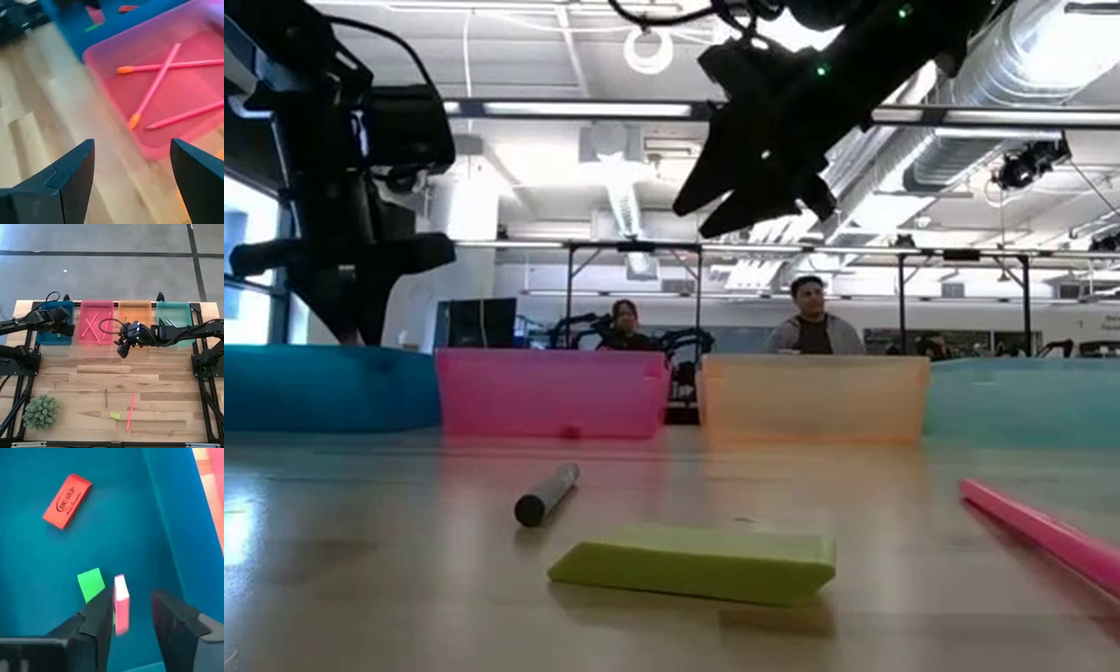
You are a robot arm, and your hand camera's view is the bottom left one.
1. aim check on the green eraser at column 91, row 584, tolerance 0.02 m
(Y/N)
N
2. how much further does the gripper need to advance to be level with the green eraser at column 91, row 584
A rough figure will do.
0.06 m
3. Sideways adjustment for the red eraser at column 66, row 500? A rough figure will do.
left by 0.05 m
